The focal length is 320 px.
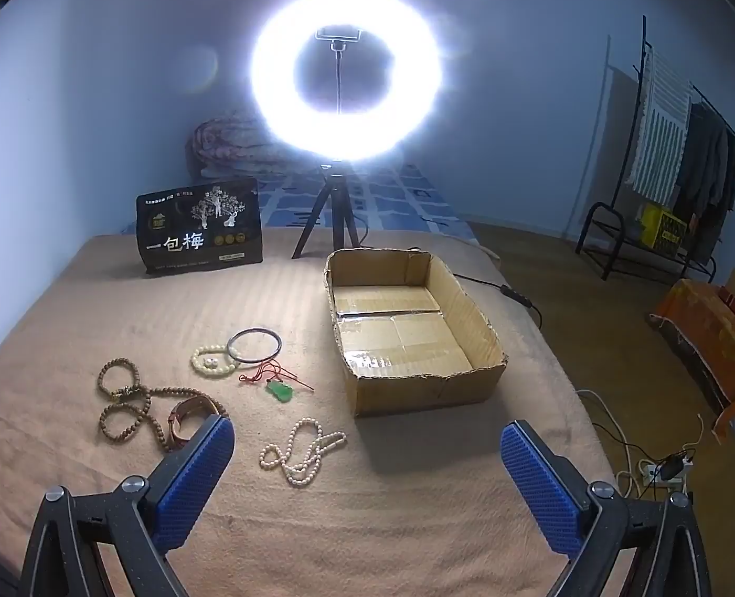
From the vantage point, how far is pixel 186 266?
0.537m

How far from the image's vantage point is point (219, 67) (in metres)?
1.175

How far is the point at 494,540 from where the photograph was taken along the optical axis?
0.209 meters

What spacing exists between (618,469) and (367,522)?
760mm

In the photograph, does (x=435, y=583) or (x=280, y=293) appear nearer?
(x=435, y=583)

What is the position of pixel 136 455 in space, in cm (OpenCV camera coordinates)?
(-23.6, 15.4, 23.7)

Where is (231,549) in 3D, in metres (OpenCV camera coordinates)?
(-0.112, 0.203, 0.187)

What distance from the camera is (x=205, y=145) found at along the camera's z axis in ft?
3.485

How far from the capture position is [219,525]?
0.663ft

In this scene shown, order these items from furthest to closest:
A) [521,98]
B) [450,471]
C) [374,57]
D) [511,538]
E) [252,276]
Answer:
[521,98] > [252,276] > [374,57] > [450,471] > [511,538]

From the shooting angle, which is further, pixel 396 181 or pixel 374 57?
pixel 396 181

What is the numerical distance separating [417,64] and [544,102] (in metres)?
1.676

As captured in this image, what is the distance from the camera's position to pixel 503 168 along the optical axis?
5.649 feet

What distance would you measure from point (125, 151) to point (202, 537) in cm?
100.7

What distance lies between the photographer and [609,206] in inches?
55.36

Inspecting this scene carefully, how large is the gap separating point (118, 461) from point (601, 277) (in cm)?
208.7

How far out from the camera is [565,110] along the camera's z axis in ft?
4.769

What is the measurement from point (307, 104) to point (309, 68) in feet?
0.205

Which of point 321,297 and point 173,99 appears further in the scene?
point 173,99

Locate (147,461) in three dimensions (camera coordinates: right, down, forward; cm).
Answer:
(-22.0, 15.7, 23.5)

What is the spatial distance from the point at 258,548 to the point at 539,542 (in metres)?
0.251

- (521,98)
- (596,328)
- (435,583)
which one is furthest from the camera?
(521,98)

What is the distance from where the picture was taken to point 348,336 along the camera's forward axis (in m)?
0.415
